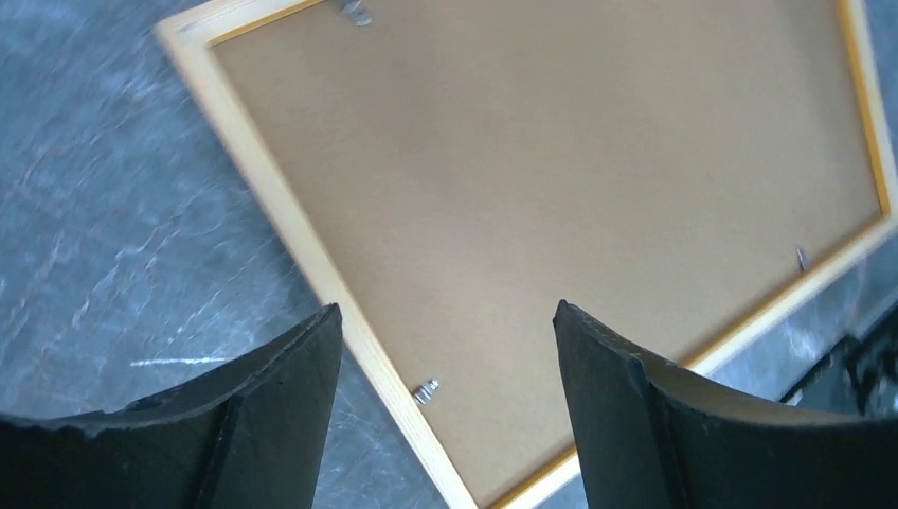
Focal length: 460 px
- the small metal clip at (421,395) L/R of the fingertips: left
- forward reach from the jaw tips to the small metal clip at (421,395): 3.3 centimetres
